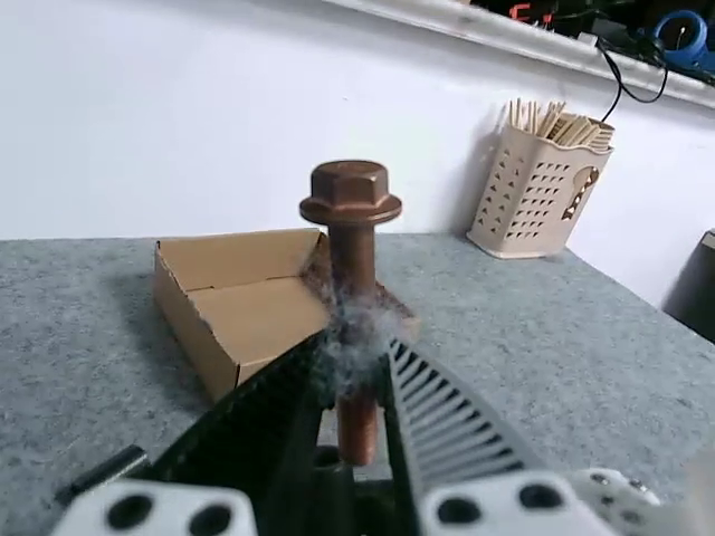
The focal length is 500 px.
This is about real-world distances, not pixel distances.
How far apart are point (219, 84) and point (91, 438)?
31.4 cm

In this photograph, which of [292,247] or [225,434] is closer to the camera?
[225,434]

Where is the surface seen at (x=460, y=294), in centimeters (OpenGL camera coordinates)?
(11.5, -2.8, -55.8)

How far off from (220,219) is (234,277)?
106 mm

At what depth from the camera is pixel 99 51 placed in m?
0.40

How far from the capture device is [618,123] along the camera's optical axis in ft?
2.61

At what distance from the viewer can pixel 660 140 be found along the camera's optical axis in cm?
88.7

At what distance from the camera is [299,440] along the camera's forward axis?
3.96 inches

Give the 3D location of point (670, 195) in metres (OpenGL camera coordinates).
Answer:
(0.633, 0.147, -1.018)

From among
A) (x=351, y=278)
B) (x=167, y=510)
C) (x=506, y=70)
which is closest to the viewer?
(x=167, y=510)

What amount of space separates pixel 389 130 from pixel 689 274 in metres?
1.11

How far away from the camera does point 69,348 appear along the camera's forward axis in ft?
1.11

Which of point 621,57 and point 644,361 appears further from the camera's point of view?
point 621,57

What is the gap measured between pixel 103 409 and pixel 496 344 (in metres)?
0.34

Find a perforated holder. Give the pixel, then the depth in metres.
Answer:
(539,184), 0.658 metres

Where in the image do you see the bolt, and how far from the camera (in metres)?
(349, 200), 0.111 metres

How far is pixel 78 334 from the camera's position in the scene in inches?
13.82

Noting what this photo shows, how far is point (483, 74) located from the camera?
2.005ft

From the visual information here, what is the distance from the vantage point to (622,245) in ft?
3.33
